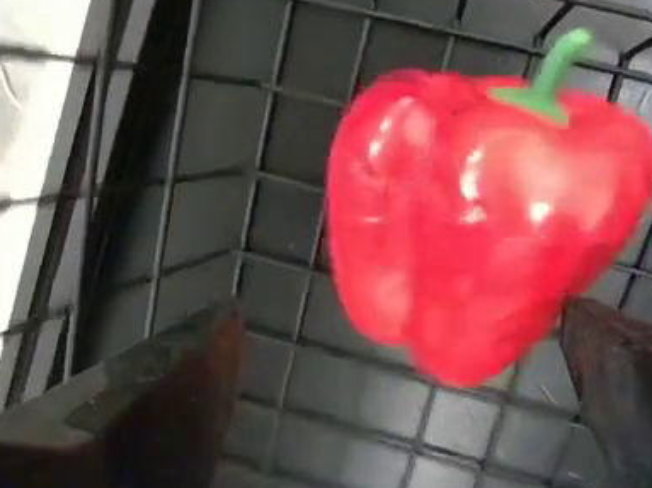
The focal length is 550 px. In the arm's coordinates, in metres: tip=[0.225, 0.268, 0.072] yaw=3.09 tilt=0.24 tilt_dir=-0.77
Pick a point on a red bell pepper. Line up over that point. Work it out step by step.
Red bell pepper: at (487, 201)
Going straight down, the gripper lands at: (410, 302)
Offset right in the image ≈ 0.015 m
Offset up in the image ≈ 0.025 m
Image right, in the arm's axes = (cos(yaw), sin(yaw)) = (cos(3.09), sin(3.09)) = (-0.999, 0.052)
Image up, in the arm's axes = (-sin(yaw), cos(yaw)) = (-0.052, -0.999)
Move = offset right × image right + offset up × image up = 0.015 × (-0.999, 0.052) + 0.025 × (-0.052, -0.999) = (-0.016, -0.024) m
Goal = tip + move = (0.225, 0.268) + (-0.016, -0.024) = (0.209, 0.244) m
Distance to move = √((-0.016)² + (-0.024)²) = 0.029 m
Lined up already (within 0.02 m)? 0.029 ≥ 0.02, so no
